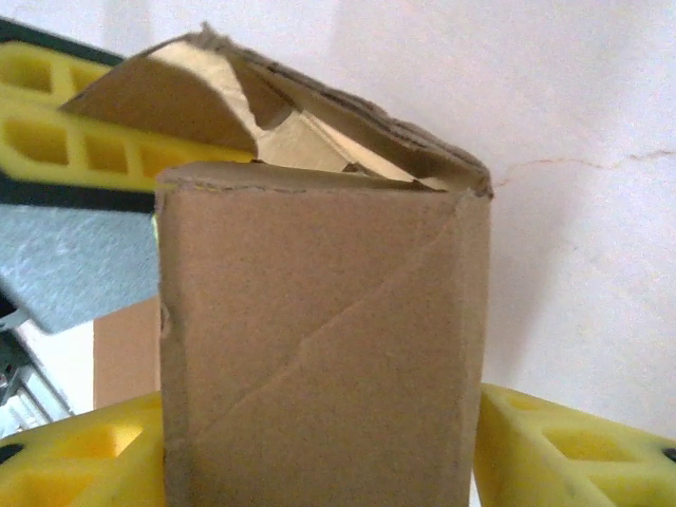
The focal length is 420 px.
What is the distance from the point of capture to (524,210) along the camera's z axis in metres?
0.192

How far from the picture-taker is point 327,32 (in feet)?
0.713

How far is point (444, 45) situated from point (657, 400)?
0.614 feet

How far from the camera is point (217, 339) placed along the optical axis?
0.060 m

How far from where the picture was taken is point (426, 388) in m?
0.063

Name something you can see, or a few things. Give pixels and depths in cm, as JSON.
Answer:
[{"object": "folded cardboard panel", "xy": [322, 349], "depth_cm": 6.1}]

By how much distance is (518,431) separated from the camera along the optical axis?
2.72 inches

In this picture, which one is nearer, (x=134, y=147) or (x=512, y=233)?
(x=134, y=147)

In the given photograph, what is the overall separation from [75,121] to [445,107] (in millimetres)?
162

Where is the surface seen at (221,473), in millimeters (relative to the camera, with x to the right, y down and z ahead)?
(-18, 34, 63)

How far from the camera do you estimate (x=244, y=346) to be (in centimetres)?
6.1

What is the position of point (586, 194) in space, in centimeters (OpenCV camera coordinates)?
(11.0, -2.6, 18.1)

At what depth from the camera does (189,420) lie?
0.062 m

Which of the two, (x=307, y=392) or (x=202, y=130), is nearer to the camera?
(x=307, y=392)

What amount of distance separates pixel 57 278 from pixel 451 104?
176 millimetres

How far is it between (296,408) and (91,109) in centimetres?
7.4

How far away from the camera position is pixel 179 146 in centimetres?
10.0
